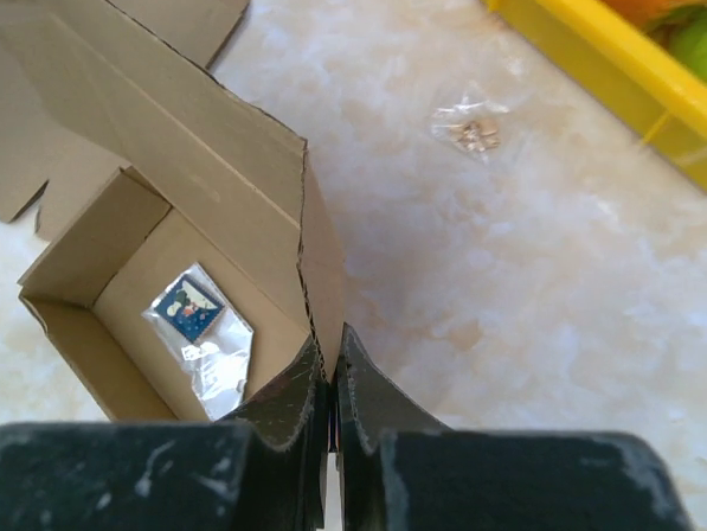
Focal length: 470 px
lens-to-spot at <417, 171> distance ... 0.288 m
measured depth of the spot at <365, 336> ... 0.269 m
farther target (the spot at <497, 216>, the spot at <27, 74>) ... the spot at <27, 74>
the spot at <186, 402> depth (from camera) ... 0.276 m
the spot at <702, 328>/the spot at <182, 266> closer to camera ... the spot at <702, 328>
